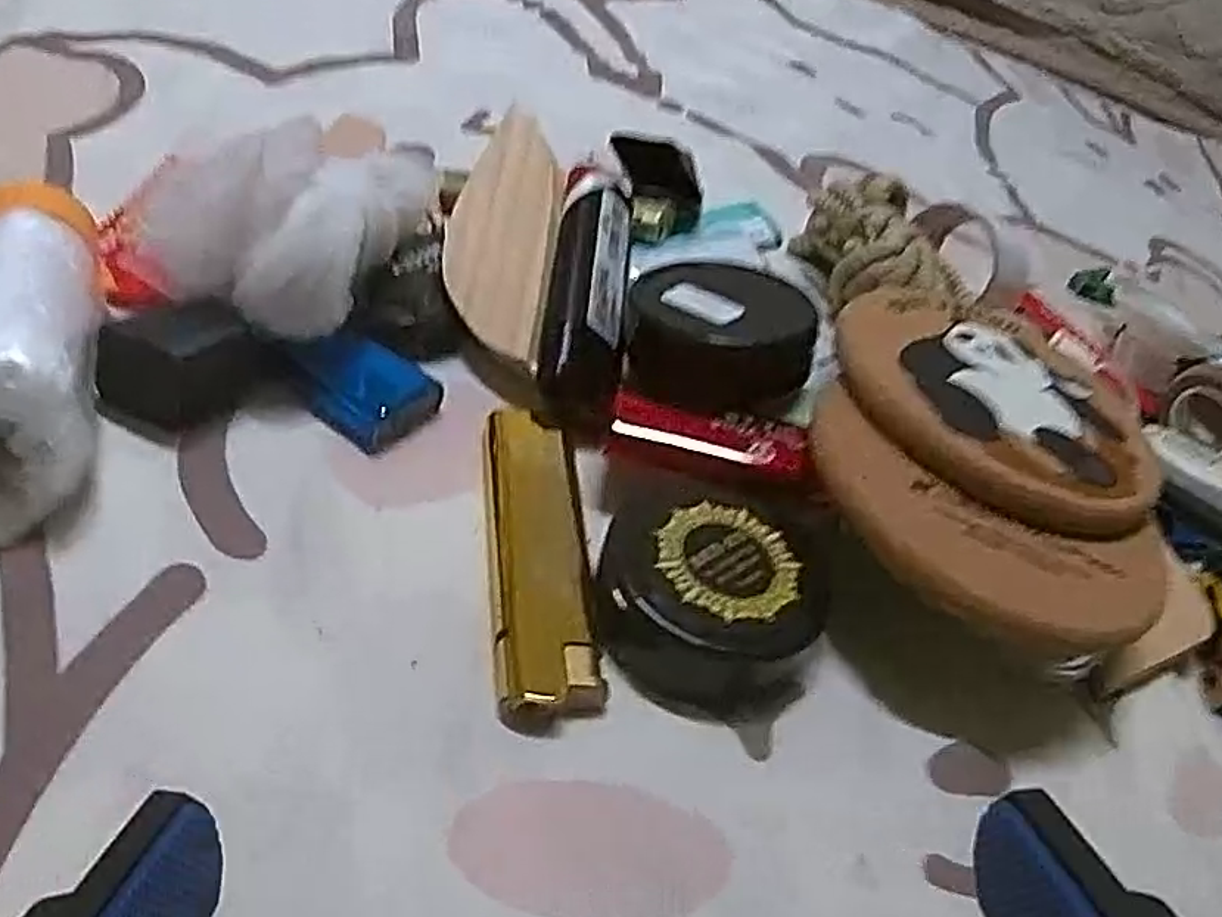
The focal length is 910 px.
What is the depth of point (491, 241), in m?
0.23
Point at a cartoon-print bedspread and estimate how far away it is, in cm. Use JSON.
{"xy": [305, 696], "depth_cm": 15.8}
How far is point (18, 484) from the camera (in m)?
0.16
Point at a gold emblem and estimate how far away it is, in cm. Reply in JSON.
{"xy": [714, 586], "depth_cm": 17.9}
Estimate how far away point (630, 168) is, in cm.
26.9
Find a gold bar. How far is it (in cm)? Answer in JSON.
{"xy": [544, 563], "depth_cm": 18.6}
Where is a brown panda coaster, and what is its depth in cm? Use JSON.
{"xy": [1006, 445], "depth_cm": 19.1}
